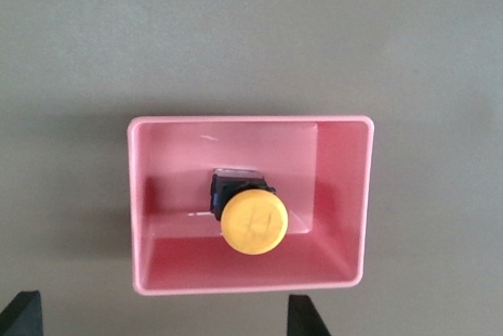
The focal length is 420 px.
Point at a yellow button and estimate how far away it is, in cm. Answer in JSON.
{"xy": [254, 216], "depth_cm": 23.8}
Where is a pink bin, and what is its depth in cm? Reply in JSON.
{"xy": [315, 158], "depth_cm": 32.1}
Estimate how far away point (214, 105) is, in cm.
30.8
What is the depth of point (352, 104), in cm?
31.6
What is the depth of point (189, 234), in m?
0.32
